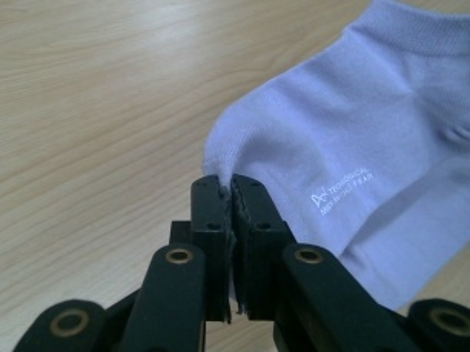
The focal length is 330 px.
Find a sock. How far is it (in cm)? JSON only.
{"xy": [390, 105], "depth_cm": 16.0}
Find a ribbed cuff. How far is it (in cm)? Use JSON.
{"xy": [426, 33], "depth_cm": 14.2}
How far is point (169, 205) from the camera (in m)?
0.204
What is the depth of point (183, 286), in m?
0.062
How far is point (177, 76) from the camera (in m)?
0.258
